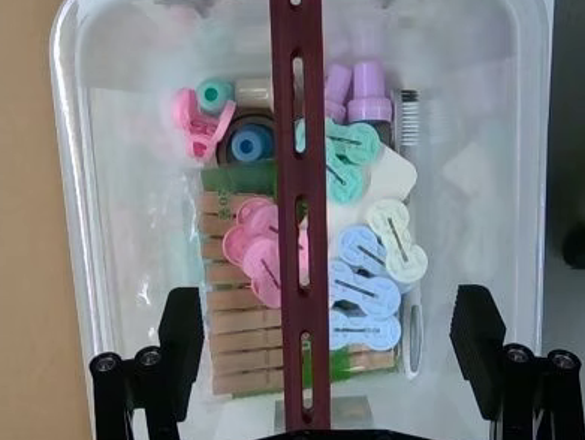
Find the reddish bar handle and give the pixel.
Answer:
[293, 156]

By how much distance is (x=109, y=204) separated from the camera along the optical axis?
10.20 inches

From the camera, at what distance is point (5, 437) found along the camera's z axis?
465mm

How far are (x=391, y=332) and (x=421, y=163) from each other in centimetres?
10.8

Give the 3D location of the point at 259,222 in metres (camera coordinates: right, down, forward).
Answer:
(-0.019, 0.001, 0.334)

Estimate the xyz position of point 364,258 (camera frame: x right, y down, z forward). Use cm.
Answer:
(4.3, 2.3, 35.4)

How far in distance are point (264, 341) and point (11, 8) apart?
293 millimetres

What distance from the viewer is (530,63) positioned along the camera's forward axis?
22.6 cm

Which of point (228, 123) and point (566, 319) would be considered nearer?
point (228, 123)

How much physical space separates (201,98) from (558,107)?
2.374 feet

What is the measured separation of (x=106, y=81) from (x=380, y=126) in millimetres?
171

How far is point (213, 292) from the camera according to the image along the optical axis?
0.361 metres

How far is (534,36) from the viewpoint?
0.225 m

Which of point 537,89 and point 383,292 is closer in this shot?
point 537,89

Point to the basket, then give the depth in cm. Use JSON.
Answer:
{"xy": [95, 156], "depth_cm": 24.8}

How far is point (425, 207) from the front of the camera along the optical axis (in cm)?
38.0

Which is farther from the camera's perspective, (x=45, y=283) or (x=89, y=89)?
(x=45, y=283)

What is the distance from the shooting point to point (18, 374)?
0.457 metres

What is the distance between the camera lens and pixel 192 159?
1.215ft
